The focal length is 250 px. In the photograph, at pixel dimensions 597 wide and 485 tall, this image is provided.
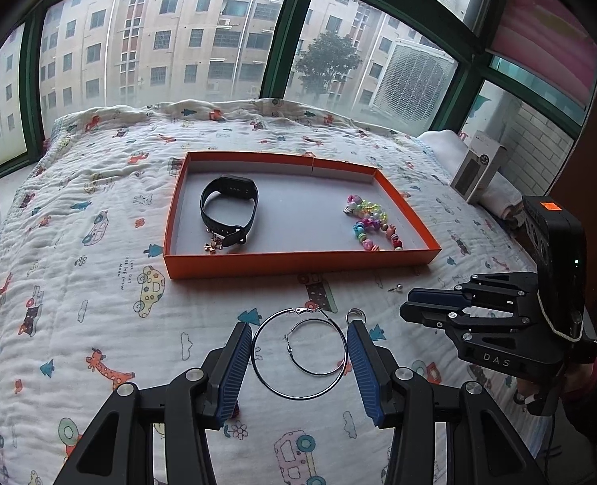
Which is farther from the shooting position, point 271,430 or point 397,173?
point 397,173

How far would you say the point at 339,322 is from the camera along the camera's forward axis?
20.1cm

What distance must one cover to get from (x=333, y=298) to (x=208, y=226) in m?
0.142

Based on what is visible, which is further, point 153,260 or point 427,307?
point 153,260

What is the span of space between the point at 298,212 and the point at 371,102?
1.784 ft

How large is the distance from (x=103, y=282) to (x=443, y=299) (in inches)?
12.00

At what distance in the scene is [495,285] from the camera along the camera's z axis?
172mm

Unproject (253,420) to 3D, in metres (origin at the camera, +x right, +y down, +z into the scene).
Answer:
(-0.030, 0.116, 0.128)

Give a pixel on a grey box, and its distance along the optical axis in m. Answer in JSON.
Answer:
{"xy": [477, 168], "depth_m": 0.455}

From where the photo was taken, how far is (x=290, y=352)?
0.561 ft

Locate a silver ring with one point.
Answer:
(349, 316)

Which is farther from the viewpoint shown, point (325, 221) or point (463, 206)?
point (463, 206)

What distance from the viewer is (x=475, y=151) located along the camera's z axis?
447 mm

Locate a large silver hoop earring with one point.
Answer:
(299,397)

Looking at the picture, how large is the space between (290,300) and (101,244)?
8.00 inches

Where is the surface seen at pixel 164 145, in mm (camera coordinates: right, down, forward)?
(-222, -167, 346)

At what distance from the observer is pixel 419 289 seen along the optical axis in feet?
0.673

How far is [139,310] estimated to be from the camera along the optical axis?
163 millimetres

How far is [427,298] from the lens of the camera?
19.6cm

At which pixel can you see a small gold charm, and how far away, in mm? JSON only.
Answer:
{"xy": [212, 247], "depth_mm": 223}

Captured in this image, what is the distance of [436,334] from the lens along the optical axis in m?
0.211
